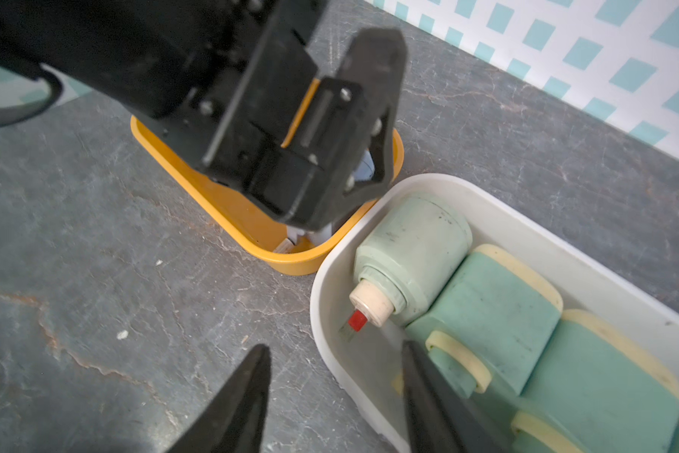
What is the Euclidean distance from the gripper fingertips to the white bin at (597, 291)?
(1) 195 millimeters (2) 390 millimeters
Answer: 1
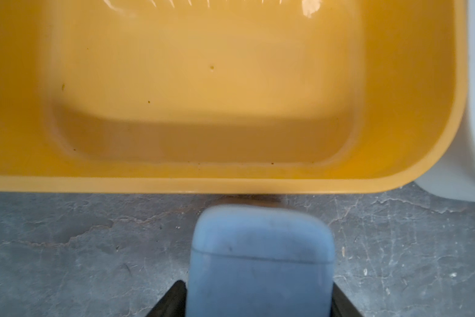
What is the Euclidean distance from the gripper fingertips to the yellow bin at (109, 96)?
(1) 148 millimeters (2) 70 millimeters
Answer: 1
